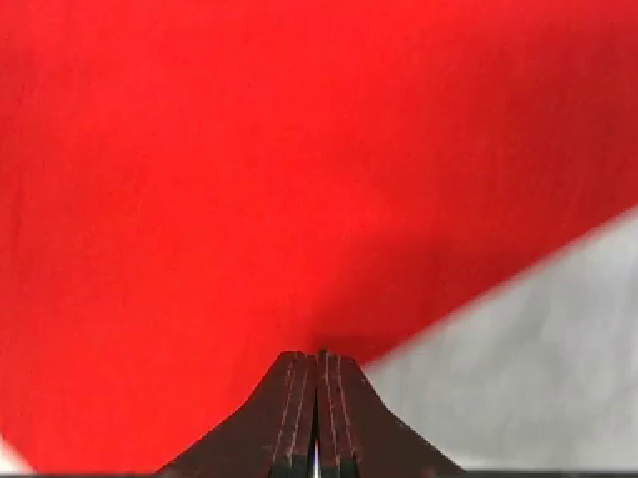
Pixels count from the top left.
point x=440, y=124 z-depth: 0.14 m.
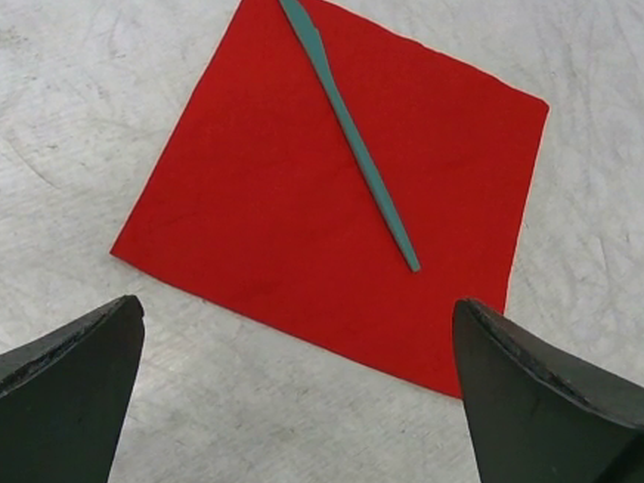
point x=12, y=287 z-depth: 0.26 m.
